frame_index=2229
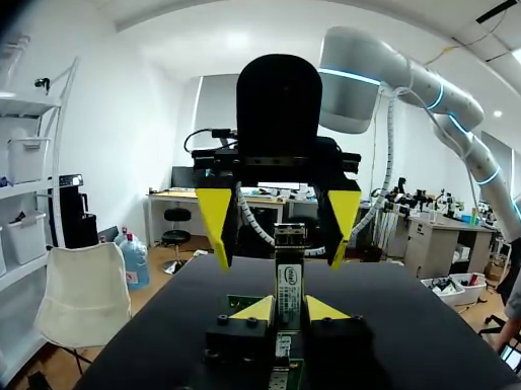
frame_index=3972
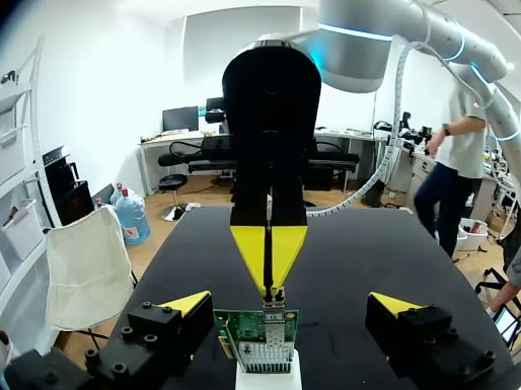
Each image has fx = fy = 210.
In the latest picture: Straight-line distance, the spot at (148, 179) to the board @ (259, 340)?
That's roughly 9.5 feet.
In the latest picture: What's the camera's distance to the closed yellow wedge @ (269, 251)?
The camera is 0.4 feet from the closed yellow wedge @ (269, 251).
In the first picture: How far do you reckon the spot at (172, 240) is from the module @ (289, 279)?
They're about 7.0 feet apart.
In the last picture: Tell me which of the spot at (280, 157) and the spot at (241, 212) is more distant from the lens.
The spot at (280, 157) is more distant.
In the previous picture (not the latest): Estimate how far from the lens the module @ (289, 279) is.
The module @ (289, 279) sits about 0.3 feet away.
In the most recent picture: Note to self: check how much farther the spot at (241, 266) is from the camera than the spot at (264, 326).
by 0.8 feet
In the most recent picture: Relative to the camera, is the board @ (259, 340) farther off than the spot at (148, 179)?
no
